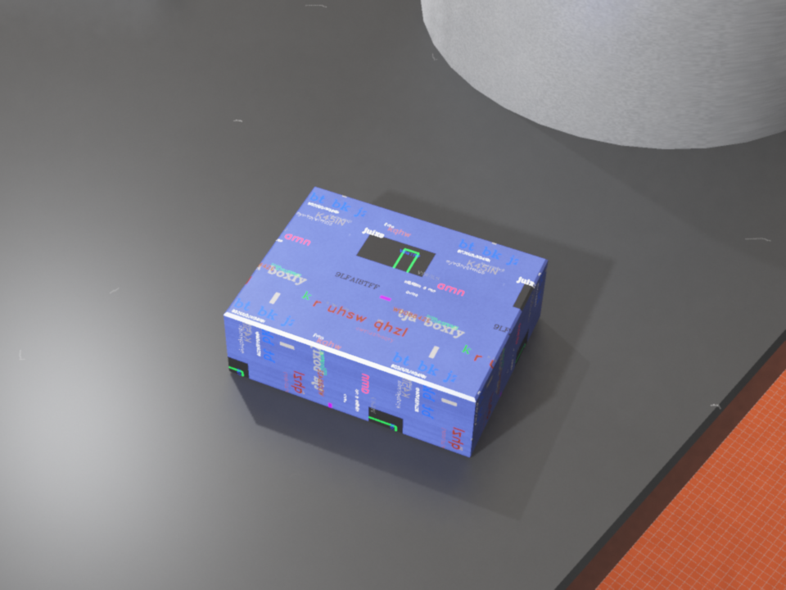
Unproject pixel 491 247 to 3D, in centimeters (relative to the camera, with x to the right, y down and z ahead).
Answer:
(3.3, -1.6, 47.1)

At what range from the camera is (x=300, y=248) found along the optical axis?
0.469 m

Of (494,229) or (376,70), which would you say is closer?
(494,229)

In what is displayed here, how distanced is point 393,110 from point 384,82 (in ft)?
0.060

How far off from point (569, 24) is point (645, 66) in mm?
33

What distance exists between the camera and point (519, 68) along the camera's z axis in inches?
21.64

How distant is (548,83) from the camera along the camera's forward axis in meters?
0.545

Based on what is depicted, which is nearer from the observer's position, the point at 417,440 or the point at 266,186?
the point at 417,440

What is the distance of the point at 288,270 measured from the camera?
1.515 ft

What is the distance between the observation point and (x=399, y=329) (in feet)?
1.459

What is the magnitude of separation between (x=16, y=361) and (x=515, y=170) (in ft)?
0.657

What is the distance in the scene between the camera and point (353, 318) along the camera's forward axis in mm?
448

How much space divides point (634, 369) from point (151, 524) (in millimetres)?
168

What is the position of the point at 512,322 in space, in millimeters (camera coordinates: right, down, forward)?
(38, 9, 448)

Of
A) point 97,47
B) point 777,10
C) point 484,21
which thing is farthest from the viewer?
point 97,47

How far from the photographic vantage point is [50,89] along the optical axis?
0.570 m

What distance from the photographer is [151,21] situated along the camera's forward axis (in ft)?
1.981
